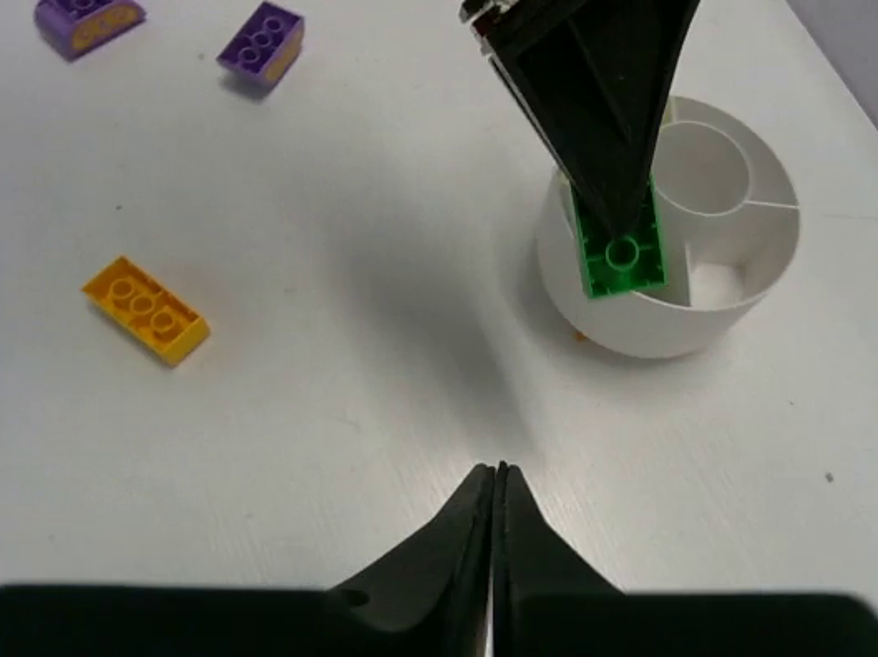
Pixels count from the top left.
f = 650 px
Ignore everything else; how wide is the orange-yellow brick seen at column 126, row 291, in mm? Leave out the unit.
31
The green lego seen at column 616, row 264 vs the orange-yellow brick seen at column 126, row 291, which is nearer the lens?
green lego
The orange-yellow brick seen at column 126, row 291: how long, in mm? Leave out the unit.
68
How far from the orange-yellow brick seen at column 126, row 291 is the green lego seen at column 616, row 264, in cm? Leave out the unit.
30.3
